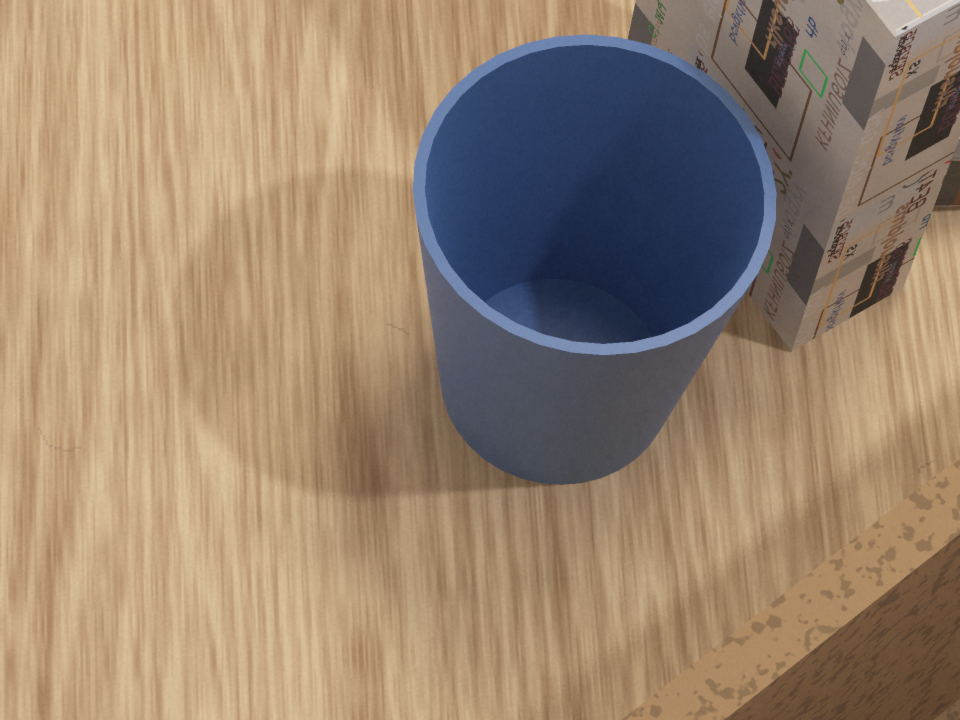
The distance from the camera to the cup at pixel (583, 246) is 102.1cm.
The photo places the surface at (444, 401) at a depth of 101.8cm.
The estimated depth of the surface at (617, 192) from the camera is 99.8cm.
